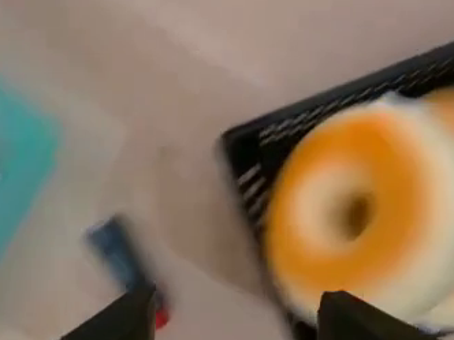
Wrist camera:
From the image, the width of the glazed bagel located at (380, 208) is estimated at 82 mm.
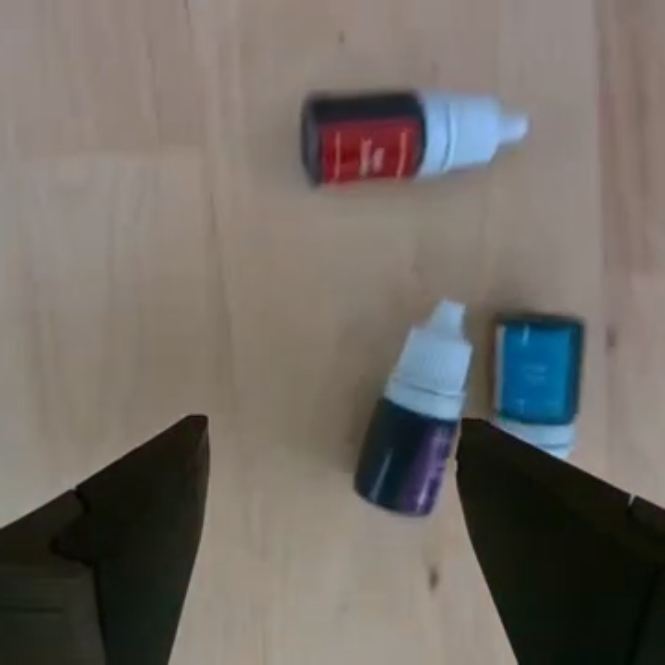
From the image, the width of the small bottle located at (411, 435) is estimated at 18 mm.
